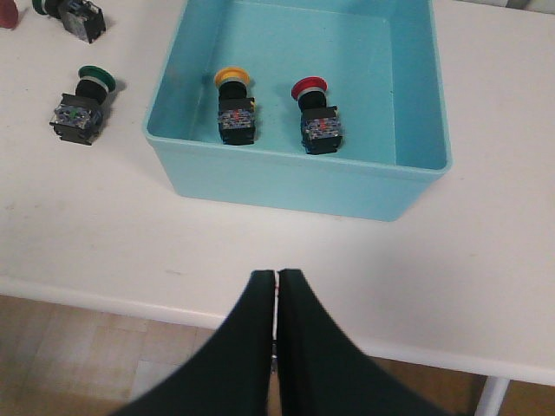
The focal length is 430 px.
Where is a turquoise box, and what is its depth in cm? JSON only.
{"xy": [373, 48], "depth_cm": 52.3}
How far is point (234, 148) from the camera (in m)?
0.318
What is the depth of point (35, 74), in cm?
47.3
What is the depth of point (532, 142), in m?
0.468
